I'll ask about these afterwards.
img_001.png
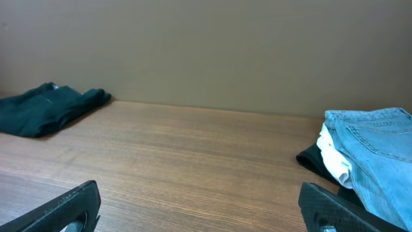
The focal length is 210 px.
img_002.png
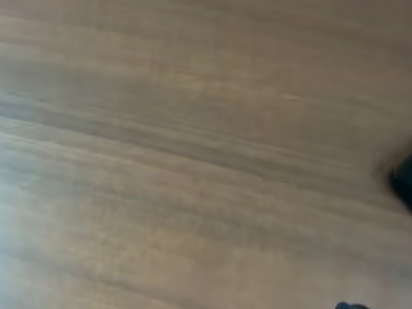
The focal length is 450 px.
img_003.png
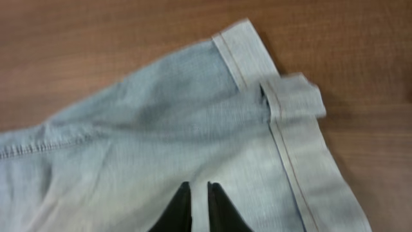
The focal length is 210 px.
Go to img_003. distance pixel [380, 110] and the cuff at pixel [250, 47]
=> Pixel [380, 110] and the cuff at pixel [250, 47] sit about 11.1 centimetres from each other.
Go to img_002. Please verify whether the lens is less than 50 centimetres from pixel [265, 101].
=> yes
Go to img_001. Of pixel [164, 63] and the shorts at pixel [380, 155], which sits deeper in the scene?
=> Of pixel [164, 63] and the shorts at pixel [380, 155], the camera is farther from pixel [164, 63].
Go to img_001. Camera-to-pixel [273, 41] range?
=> Pixel [273, 41] appears at a camera distance of 51.4 centimetres.
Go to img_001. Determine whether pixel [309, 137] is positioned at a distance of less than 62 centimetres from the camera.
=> yes
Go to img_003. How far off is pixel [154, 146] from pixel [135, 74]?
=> The Euclidean distance from pixel [135, 74] to pixel [154, 146] measures 8.0 centimetres.
